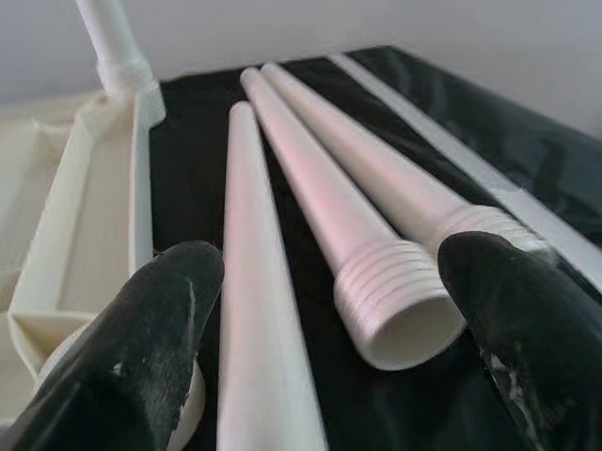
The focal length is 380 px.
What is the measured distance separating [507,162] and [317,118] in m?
0.152

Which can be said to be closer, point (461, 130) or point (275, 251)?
point (275, 251)

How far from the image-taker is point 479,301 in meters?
0.080

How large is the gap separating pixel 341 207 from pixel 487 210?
7.2cm

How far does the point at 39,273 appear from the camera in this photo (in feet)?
0.637

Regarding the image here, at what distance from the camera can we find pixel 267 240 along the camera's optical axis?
19.9cm

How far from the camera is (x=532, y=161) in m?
0.287

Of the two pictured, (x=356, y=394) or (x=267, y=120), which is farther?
(x=267, y=120)

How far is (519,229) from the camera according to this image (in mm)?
171

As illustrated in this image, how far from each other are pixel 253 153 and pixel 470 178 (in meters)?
0.162

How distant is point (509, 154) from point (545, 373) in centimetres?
27.8

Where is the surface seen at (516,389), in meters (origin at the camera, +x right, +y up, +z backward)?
(0.038, -0.029, -0.066)

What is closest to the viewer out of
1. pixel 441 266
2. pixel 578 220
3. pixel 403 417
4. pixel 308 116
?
pixel 441 266

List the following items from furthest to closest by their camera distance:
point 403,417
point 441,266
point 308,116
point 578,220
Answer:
point 308,116 → point 578,220 → point 403,417 → point 441,266

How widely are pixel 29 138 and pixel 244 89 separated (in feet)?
0.740

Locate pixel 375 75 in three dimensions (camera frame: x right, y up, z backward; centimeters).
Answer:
(9.0, 17.6, -46.1)

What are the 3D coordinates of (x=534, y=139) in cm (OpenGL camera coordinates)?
(19.1, 6.7, -31.1)

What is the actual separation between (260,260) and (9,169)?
0.277 metres

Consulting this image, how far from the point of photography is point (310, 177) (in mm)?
241

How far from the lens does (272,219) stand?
0.219 meters

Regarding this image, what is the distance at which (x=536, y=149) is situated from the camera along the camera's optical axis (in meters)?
0.299

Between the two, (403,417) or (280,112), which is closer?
(403,417)

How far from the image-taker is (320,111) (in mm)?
324
